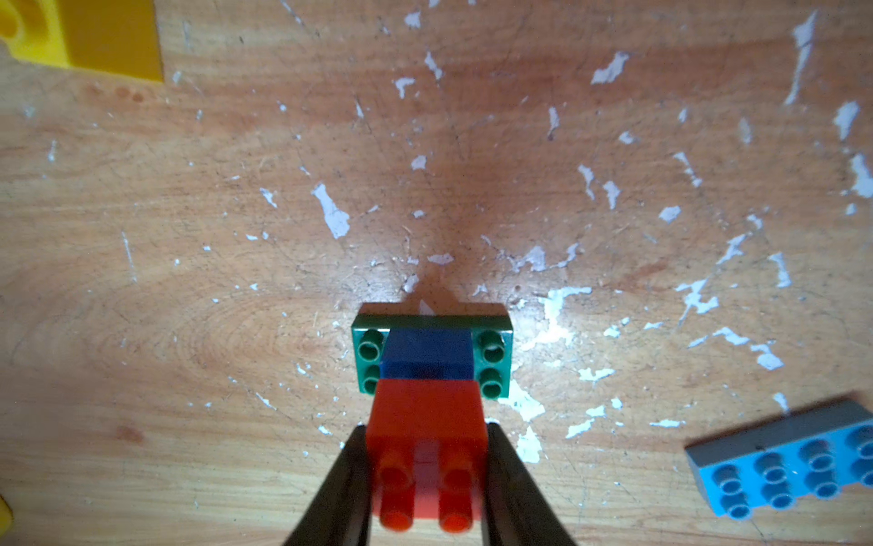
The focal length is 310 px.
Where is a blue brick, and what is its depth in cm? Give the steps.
Pixel: (425, 353)
Edge pixels: (383, 353), (473, 354)
Span in pixels = sqrt((473 - 383)^2 + (354 - 353)^2) = 90 px
Real span ≈ 3.0 cm
Depth = focal length * real span / span in pixels = 310 * 3.0 / 90 = 10.3 cm
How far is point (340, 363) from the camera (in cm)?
14.1
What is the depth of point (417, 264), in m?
0.121
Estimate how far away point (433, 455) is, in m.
0.071
